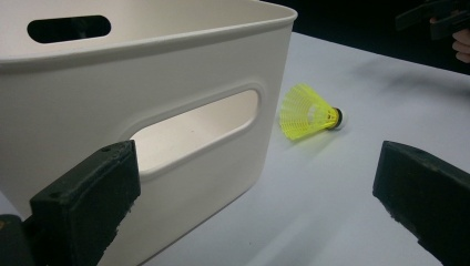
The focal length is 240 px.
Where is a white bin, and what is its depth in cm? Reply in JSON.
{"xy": [138, 111], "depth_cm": 10.4}
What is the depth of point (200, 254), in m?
0.176
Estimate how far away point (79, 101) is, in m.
0.087
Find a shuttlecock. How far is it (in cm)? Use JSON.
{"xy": [308, 111], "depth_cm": 29.2}
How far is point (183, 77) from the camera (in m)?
0.112
